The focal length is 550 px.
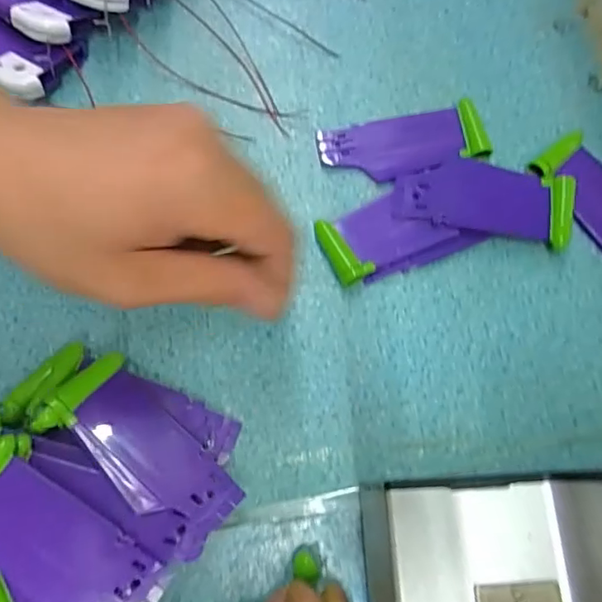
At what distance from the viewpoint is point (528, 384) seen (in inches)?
10.32

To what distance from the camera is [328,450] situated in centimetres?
25.3

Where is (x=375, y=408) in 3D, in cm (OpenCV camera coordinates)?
(3.5, 5.1, 25.9)

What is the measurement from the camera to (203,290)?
0.200 metres

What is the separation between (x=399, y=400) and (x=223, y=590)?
114 millimetres

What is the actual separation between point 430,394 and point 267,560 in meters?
0.105

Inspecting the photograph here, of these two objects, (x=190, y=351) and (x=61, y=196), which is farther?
(x=190, y=351)

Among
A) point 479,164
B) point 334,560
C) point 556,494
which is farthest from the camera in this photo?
point 479,164

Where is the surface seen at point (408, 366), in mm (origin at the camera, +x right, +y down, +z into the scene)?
(53, 32, 268)

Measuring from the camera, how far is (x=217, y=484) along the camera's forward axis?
23.1cm

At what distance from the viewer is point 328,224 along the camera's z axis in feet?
0.915

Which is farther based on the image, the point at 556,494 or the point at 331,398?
the point at 331,398

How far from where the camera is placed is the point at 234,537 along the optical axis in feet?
0.779

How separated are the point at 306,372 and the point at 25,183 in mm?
147

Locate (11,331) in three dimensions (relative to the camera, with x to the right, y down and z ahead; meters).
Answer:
(-0.142, 0.015, 0.268)

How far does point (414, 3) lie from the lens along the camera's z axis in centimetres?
50.4

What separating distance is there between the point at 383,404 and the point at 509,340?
72mm

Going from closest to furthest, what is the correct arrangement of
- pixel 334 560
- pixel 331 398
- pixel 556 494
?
pixel 556 494 → pixel 334 560 → pixel 331 398

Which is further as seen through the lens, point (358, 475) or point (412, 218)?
point (412, 218)

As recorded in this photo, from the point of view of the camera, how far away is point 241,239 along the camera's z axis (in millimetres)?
188

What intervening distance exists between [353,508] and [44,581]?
0.417ft

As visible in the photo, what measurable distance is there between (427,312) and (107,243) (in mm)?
164

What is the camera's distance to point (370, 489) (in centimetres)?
24.6
